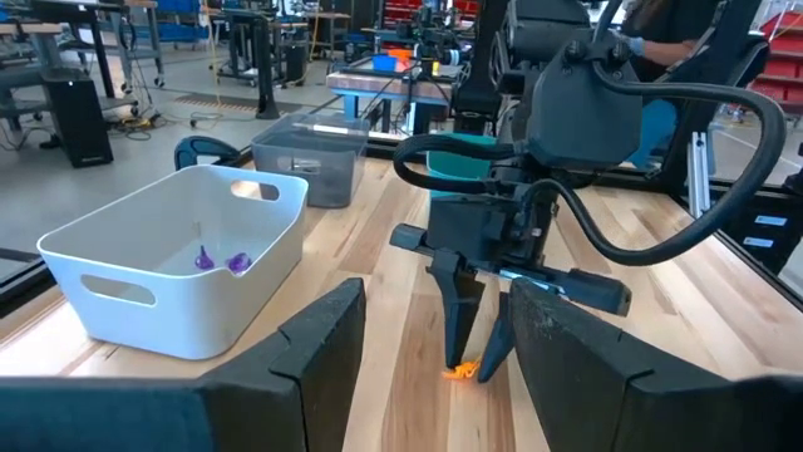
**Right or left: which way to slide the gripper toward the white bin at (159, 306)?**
left

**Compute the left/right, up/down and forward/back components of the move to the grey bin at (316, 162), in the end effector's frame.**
left by 12.4 cm, down by 4.2 cm, forward by 42.4 cm

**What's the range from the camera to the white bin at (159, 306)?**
approx. 27.9 cm

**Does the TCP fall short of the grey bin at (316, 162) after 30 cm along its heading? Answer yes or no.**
yes

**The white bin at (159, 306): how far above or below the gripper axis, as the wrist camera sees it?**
down by 9.0 cm

